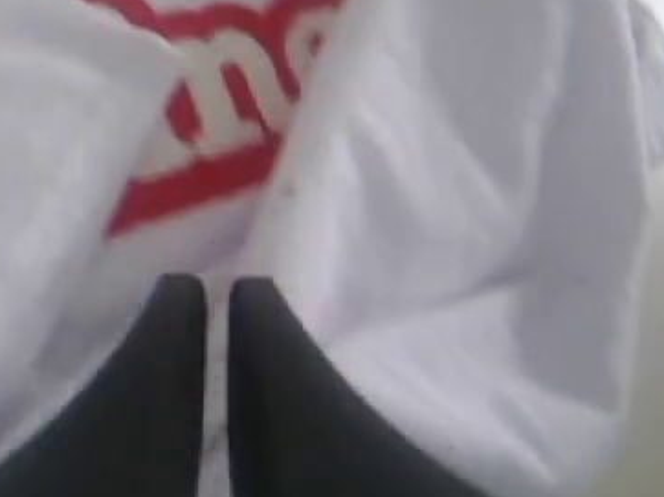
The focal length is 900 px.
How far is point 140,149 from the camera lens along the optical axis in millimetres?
269

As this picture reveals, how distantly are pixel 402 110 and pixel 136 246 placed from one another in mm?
106

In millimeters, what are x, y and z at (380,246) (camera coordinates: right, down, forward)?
(15, -1, 291)

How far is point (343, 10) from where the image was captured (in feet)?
1.07

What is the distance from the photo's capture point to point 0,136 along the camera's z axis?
0.805 feet

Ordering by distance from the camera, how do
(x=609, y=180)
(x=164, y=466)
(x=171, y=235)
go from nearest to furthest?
(x=164, y=466), (x=171, y=235), (x=609, y=180)

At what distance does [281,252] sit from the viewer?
26.7 centimetres

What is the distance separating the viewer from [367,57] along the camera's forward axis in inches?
12.16

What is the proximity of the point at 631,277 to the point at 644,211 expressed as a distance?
0.03 metres

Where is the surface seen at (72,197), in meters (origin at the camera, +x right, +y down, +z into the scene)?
(-0.074, -0.014, 0.252)

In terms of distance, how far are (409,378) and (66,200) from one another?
11.7 cm

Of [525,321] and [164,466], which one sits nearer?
[164,466]

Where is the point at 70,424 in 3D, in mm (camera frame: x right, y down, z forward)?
(-22, 15, 78)

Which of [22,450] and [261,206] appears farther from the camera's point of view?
[261,206]

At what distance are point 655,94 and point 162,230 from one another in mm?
235

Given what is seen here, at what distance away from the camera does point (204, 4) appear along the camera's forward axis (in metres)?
0.30

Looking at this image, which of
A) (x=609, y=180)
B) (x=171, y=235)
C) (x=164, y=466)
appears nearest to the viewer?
(x=164, y=466)

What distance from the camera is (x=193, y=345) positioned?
9.5 centimetres

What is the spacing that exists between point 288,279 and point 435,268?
64 millimetres

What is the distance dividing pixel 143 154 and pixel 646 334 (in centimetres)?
20.7

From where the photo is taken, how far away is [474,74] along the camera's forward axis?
336 mm

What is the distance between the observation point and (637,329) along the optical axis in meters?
0.36
